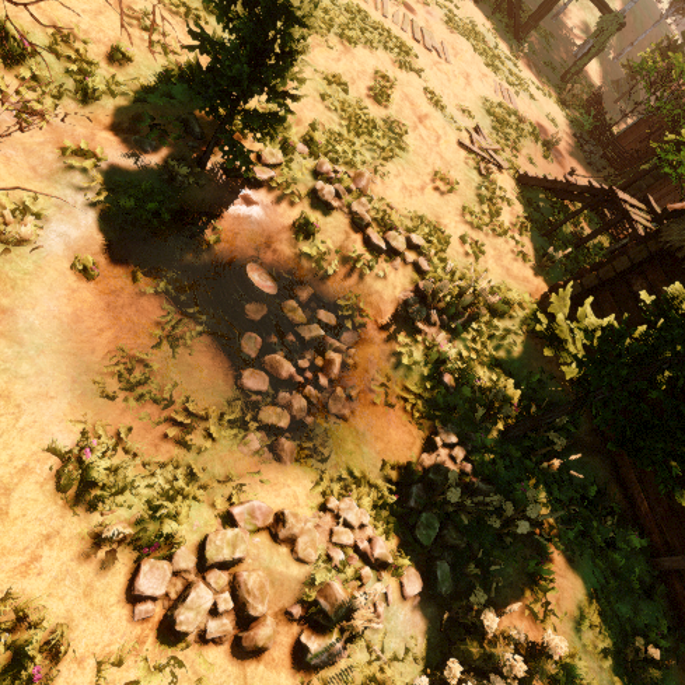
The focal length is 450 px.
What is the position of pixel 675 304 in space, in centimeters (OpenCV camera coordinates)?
(460, -53, 623)

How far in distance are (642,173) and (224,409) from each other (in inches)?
655

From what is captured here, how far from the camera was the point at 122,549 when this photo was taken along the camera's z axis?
5333 millimetres

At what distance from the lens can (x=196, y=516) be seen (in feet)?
19.5

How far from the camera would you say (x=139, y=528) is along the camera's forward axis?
5.50 metres

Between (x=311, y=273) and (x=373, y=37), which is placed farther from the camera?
(x=373, y=37)

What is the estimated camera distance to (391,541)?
7.34 m

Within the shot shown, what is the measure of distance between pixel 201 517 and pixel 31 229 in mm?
4618

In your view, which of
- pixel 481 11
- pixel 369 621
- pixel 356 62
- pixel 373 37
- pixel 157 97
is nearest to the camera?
pixel 369 621

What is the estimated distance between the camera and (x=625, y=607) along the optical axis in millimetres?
8417

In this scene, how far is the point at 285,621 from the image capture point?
19.5 ft

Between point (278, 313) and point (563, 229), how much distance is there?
10.2 meters

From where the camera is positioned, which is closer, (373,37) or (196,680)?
(196,680)

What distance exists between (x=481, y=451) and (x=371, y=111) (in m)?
9.06

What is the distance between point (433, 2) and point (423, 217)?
12853 mm

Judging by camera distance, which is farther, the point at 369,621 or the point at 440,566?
the point at 440,566

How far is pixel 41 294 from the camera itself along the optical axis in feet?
19.7

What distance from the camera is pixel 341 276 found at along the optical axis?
970cm

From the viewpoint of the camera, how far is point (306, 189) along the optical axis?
967 centimetres

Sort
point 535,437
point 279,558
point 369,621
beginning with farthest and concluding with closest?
point 535,437 → point 369,621 → point 279,558

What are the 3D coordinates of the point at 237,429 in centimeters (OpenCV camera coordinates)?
(-164, 134, 703)

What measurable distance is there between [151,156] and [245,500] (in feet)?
19.9

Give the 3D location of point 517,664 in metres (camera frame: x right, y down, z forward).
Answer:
(2.37, 4.35, 6.35)
